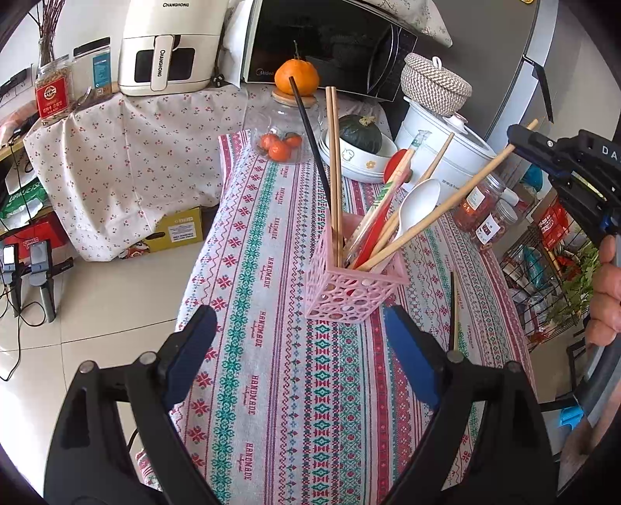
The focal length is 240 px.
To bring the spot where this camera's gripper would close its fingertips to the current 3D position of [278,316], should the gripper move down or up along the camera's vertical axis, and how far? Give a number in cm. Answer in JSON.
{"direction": "down", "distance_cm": 4.2}

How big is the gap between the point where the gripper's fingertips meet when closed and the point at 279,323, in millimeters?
124

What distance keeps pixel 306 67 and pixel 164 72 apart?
0.258 m

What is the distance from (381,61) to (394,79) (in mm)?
69

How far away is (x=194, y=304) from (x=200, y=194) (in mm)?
429

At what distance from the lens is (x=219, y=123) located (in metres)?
0.481

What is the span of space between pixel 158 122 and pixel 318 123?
343 mm

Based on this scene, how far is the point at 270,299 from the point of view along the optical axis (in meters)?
0.258

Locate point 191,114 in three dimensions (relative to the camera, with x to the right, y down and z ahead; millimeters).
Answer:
(-238, -286, 432)

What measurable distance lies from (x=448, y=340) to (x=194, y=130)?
623 millimetres

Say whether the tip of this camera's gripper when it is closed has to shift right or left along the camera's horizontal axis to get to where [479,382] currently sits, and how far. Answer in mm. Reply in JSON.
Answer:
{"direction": "right", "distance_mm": 62}

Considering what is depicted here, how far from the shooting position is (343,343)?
0.242 m

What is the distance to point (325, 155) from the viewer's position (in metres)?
0.431

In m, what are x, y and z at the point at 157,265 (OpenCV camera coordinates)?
(-0.389, 0.057, 0.569)

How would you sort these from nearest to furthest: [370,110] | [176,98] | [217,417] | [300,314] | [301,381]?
[217,417], [301,381], [300,314], [176,98], [370,110]

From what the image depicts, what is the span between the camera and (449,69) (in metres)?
0.497

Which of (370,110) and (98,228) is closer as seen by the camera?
(98,228)

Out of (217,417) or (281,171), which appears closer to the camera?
(217,417)

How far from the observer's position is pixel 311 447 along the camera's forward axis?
0.531ft

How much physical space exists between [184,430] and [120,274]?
1.796ft

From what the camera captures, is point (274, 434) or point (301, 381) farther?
point (301, 381)

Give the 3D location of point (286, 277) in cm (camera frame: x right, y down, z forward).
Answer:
(-1.6, 3.9, 28.1)

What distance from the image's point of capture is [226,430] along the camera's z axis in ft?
0.520

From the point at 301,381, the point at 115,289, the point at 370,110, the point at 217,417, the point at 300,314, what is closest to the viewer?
the point at 217,417

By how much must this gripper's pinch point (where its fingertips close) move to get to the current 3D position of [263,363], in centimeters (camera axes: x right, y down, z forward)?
(-3.5, 8.1, 8.0)

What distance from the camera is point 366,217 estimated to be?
0.223 metres

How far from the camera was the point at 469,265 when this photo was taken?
37.9 centimetres
